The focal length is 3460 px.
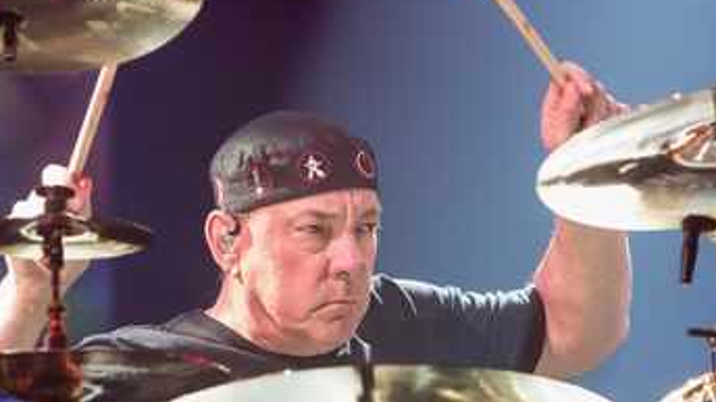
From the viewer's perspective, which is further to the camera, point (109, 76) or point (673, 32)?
point (673, 32)

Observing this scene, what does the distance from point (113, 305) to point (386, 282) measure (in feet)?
3.15

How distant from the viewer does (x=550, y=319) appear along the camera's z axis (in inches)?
342

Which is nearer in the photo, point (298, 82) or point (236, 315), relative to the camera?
point (236, 315)

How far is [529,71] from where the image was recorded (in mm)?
10287

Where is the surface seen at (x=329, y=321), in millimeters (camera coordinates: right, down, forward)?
(-66, 283, 8113)

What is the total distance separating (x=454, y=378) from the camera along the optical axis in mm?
5042

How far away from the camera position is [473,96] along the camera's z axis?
10.2 metres

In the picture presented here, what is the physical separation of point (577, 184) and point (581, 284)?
1.83 meters

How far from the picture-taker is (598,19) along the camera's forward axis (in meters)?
10.3

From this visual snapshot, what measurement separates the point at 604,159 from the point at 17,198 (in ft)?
10.4

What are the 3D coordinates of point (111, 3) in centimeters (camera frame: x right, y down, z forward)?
(-44, -35, 615)

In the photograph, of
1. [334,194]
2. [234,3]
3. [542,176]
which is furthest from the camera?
[234,3]

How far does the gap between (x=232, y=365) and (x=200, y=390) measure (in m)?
2.89

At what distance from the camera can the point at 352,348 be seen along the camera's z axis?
8.44 meters

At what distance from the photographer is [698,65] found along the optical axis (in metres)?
10.3

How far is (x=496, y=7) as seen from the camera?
10292 millimetres

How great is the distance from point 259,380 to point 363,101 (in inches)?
202

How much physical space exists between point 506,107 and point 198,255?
4.01 ft

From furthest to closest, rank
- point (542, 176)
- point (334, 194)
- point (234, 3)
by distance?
point (234, 3), point (334, 194), point (542, 176)

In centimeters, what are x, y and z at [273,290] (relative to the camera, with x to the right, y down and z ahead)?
(-20, 21, 822)

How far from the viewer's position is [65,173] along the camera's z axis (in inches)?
248

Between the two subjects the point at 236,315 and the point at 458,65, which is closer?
the point at 236,315
